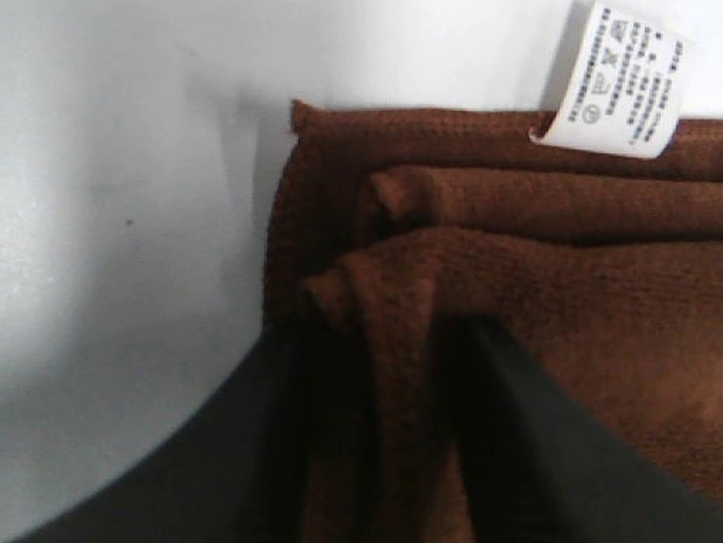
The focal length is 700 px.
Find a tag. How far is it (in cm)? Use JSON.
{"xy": [618, 78], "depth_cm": 13.5}
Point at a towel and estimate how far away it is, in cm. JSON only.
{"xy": [638, 303], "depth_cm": 12.6}
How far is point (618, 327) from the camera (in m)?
0.124
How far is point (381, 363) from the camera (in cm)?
10.6
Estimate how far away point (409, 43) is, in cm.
13.0
